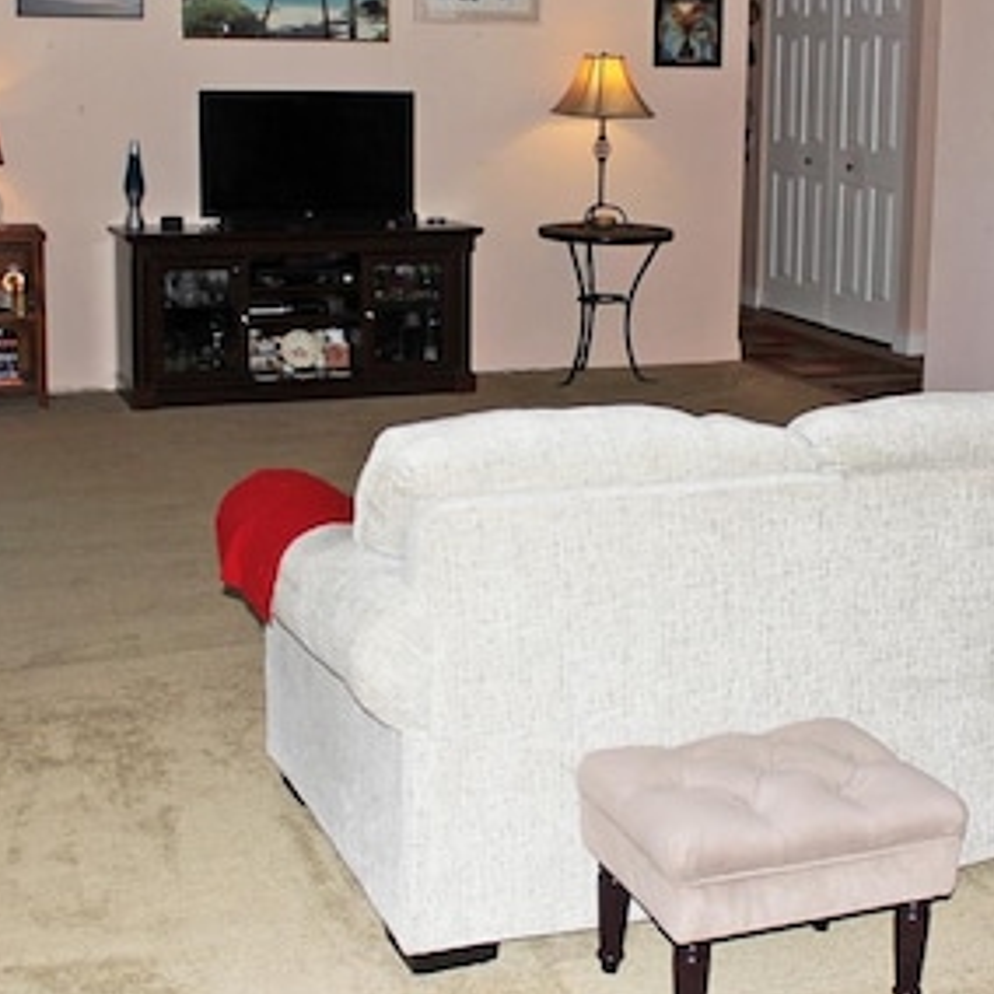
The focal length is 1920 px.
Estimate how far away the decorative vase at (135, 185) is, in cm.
795.7
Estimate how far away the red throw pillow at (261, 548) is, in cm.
371.7
